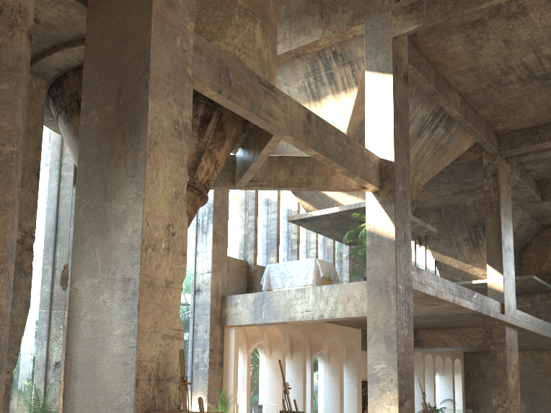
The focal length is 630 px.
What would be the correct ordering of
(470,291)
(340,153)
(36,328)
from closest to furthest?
(340,153) → (470,291) → (36,328)

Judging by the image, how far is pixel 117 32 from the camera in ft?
22.8

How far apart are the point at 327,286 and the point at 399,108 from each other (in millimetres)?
3794

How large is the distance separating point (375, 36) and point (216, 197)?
4939 mm

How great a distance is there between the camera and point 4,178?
6539 mm

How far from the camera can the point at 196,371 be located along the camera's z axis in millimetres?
14114

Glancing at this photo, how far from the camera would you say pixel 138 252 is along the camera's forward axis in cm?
595

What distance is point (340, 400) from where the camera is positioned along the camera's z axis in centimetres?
1775

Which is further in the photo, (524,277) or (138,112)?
(524,277)

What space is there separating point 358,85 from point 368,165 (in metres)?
3.10

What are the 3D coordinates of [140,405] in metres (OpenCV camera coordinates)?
(-1.24, 1.81, 5.56)

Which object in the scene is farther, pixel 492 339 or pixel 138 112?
pixel 492 339

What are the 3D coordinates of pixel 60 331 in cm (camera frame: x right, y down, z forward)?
(-395, 228, 1129)

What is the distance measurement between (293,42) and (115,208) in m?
9.47

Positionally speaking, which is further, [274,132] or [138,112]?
[274,132]

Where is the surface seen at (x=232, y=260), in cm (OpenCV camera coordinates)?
(-105, 132, 1546)

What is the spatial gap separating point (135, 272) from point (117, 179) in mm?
1043

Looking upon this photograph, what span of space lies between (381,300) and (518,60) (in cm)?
698

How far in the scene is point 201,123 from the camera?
9705 mm

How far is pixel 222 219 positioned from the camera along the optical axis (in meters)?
15.2

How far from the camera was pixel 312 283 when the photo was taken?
1394 cm

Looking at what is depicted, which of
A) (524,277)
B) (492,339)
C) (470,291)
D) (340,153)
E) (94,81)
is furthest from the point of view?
(524,277)

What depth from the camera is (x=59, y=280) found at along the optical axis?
38.0 ft
